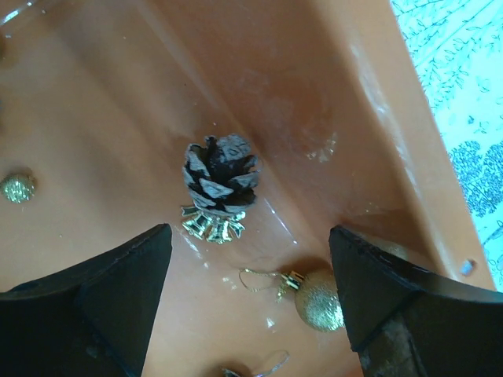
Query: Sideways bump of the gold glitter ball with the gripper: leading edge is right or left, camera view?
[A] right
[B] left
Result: [A] right
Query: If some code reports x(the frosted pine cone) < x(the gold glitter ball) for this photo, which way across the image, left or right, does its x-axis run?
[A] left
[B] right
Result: [B] right
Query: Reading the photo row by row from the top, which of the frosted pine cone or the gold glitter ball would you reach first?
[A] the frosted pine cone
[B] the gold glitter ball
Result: [A] the frosted pine cone
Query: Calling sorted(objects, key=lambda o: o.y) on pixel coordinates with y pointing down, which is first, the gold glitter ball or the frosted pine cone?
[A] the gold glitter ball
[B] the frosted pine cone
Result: [B] the frosted pine cone
